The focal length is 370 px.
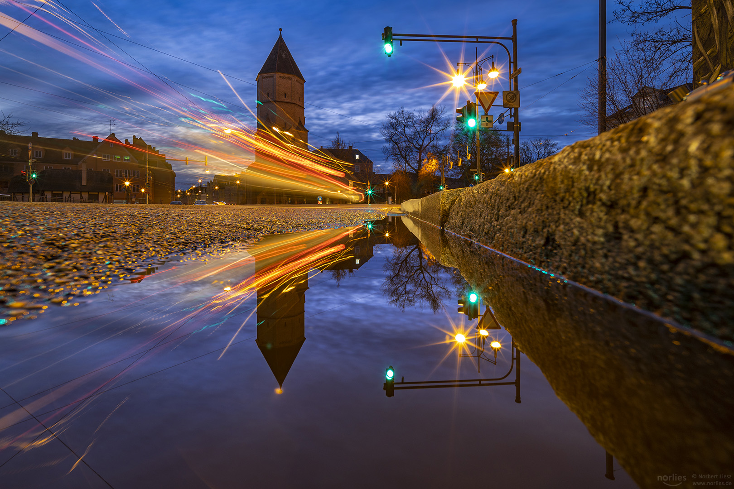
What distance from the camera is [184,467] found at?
938mm

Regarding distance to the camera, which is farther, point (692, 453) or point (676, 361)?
point (676, 361)

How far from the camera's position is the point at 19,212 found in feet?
24.8

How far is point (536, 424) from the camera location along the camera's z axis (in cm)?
114

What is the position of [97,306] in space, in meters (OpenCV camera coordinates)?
(-1.75, 0.40, 2.38)

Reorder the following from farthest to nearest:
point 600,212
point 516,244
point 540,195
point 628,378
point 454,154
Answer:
point 454,154 → point 516,244 → point 540,195 → point 600,212 → point 628,378

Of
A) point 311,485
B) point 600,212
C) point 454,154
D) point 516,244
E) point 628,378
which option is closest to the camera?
point 311,485

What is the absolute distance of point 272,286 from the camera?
10.4 feet

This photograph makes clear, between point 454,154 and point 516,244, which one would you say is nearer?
point 516,244

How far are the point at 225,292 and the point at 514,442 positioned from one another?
7.90ft

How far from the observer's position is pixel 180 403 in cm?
125

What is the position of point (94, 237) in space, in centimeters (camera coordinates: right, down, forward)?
(-408, -11, 550)

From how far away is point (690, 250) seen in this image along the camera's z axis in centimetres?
164

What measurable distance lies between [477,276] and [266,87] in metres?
70.5

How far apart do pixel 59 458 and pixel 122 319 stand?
4.38 ft

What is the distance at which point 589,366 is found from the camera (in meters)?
1.48

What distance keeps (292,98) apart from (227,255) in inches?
2683

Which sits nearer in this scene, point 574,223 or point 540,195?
point 574,223

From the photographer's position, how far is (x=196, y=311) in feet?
7.74

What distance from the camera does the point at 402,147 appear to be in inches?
2367

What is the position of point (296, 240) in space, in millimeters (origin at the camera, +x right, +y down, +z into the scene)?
(-1426, -87, 7367)

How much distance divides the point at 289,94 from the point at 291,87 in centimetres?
143

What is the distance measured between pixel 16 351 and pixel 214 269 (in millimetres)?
2251
